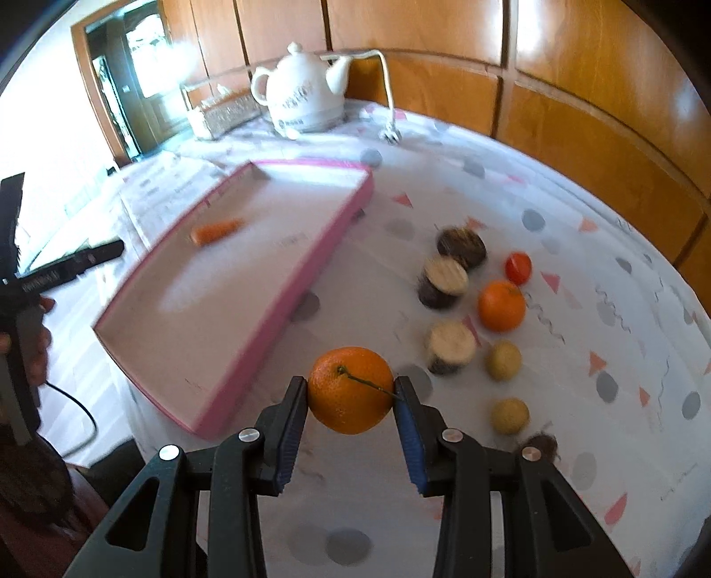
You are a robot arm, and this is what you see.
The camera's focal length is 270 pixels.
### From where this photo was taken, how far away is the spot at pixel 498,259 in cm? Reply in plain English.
About 23.7 centimeters.

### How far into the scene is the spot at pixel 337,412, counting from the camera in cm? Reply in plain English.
It's about 10.5 centimeters away.

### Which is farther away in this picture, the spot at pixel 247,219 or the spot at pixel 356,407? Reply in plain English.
The spot at pixel 247,219 is further away.

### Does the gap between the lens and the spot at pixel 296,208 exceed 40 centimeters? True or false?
false

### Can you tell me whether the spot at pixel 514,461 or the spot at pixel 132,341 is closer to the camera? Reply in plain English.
The spot at pixel 514,461 is closer.

